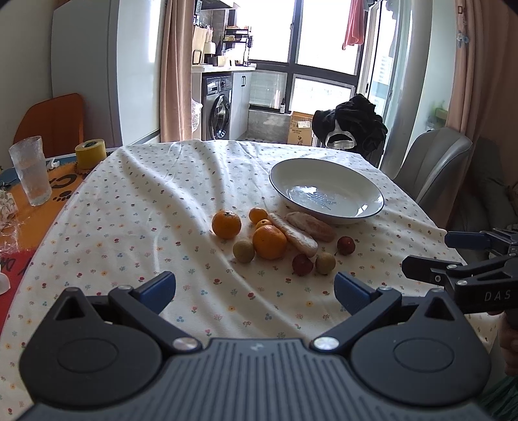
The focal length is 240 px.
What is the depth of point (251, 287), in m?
0.252
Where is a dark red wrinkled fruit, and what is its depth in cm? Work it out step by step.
Pixel: (301, 265)
Edges: (293, 257), (309, 273)
Apparent size = sqrt((309 - 293)^2 + (273 - 257)^2) = 23 px
True size: about 2.6 cm
Distance from the camera = focal length * true size / apparent size = 240 * 2.6 / 23 = 27.1 cm
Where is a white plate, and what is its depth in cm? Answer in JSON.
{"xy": [328, 190], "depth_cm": 45.2}
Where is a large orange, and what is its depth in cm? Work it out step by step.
Pixel: (268, 240)
Edges: (252, 242), (287, 242)
Apparent size = 287 - 252 = 35 px
True size: about 4.1 cm
Distance from the camera = focal length * true size / apparent size = 240 * 4.1 / 35 = 28.1 cm
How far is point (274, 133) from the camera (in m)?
2.960
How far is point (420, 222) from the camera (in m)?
0.390
